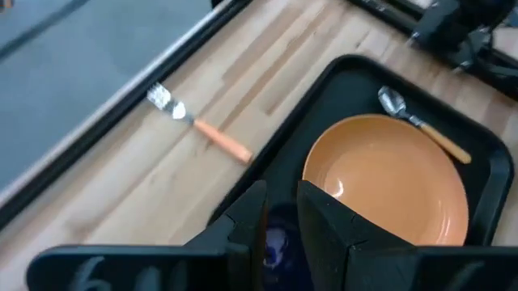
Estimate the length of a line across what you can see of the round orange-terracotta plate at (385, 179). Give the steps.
Actual size ≈ 25.1 cm
Opposite edges: (325, 132), (467, 221)
Apparent size = √((467 − 325)² + (221 − 132)²) = 168 px
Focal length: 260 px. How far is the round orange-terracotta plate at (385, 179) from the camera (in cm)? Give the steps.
Distance = focal length × actual size / apparent size = 260 × 25.1 / 168 = 38.8 cm
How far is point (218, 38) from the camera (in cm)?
49.7
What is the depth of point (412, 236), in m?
0.395
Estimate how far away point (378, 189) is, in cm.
41.8
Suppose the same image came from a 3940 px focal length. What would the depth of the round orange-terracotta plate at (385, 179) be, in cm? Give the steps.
Distance = focal length × actual size / apparent size = 3940 × 25.1 / 168 = 588.7 cm
